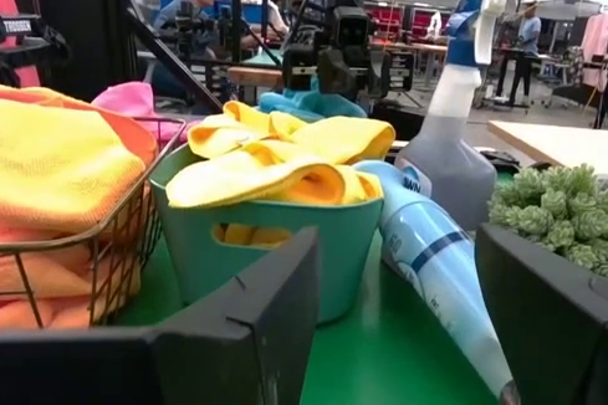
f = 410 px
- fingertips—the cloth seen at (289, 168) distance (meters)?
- 0.198 m.
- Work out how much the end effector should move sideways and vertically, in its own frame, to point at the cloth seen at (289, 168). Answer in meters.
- Left 0.061 m and down 0.039 m.
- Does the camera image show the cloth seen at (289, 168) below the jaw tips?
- No.
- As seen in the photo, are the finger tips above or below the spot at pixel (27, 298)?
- Above.
